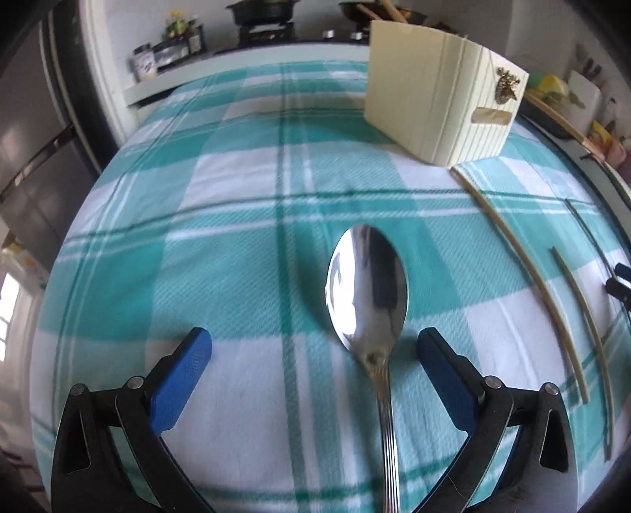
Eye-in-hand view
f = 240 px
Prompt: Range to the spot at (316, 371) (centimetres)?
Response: roughly 10.2 cm

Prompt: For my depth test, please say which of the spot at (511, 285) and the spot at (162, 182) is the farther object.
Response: the spot at (162, 182)

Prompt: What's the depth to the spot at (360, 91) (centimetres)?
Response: roughly 31.8 cm

